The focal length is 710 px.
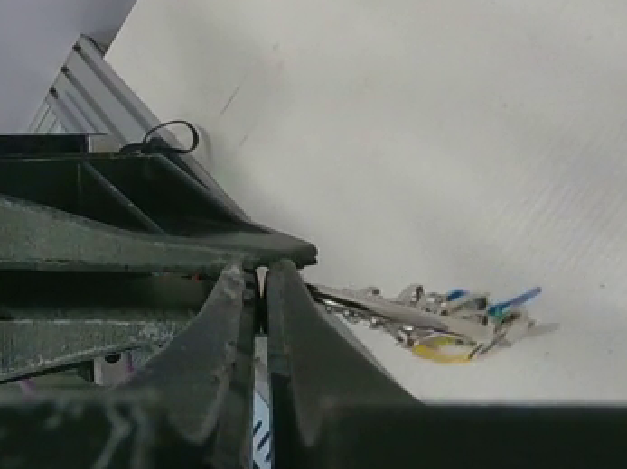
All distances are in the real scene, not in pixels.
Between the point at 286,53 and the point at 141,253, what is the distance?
453 millimetres

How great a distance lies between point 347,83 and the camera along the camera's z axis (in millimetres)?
538

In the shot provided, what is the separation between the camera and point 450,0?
0.495m

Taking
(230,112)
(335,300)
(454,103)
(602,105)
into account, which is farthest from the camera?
(230,112)

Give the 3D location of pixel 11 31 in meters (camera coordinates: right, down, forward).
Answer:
(-0.327, -0.220, 0.728)

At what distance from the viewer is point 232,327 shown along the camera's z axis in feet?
0.336

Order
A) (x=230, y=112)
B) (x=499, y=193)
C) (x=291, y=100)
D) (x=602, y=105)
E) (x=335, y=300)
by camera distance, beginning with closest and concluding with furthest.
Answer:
(x=335, y=300) < (x=602, y=105) < (x=499, y=193) < (x=291, y=100) < (x=230, y=112)

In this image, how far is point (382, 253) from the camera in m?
0.494

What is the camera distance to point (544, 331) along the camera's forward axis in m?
0.421

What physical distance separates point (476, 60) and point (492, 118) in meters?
0.045

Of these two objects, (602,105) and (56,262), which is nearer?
(56,262)

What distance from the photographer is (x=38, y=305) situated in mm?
167

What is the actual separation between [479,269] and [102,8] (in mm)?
551

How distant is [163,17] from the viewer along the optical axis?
2.271ft

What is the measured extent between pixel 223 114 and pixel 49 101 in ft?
0.961

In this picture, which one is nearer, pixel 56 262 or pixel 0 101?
pixel 56 262

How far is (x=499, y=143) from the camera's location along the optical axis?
456 mm

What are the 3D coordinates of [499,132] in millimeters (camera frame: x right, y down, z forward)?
(119, -66, 457)

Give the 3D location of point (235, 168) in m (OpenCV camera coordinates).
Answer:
(-0.067, -0.056, 0.594)

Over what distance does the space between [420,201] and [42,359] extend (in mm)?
352

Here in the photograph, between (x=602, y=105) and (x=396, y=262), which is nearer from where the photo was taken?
(x=602, y=105)

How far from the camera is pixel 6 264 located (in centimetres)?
15.9

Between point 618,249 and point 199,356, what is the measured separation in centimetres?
36.3
